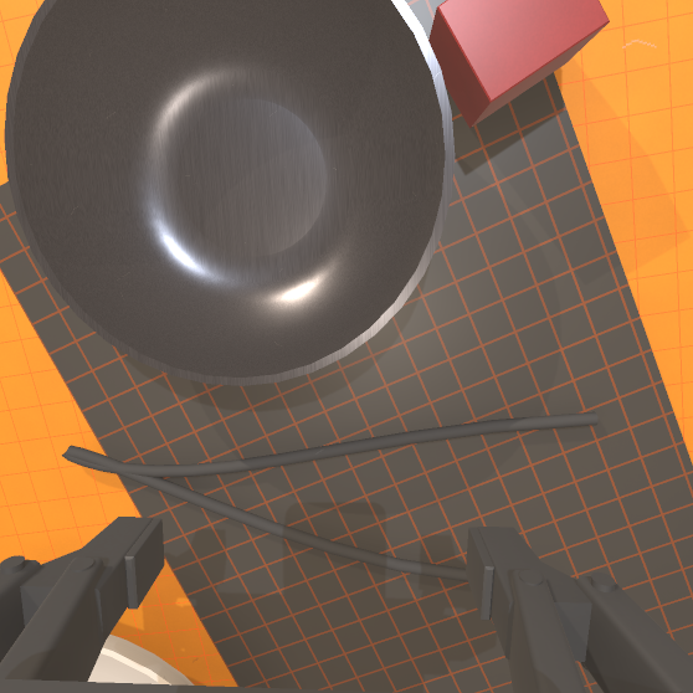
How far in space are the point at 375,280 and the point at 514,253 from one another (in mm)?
60

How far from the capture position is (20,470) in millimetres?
237

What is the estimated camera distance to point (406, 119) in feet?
0.563

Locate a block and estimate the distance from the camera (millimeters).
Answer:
(507, 46), 152 millimeters

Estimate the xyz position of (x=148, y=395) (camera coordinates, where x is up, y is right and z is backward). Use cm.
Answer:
(-2.2, -8.8, -22.2)

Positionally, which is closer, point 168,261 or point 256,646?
point 168,261

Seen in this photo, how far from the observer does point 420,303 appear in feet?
0.678

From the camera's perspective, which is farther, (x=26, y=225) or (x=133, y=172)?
(x=133, y=172)

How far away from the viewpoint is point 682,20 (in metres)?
0.182

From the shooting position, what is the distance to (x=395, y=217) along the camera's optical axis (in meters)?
0.182

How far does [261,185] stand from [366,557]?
16.7 centimetres

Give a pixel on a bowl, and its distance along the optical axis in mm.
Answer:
(230, 174), 197 mm

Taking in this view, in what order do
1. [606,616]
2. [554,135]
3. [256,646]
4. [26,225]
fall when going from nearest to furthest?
[606,616], [26,225], [554,135], [256,646]

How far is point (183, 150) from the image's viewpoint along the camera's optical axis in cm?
19.6

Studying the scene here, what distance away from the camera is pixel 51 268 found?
0.172 m

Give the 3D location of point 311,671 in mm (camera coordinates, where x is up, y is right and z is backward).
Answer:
(-160, -17, -247)

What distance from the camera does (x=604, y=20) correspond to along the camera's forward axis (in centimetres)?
14.9

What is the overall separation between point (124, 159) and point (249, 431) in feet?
0.398

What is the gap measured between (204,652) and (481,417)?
0.182 meters
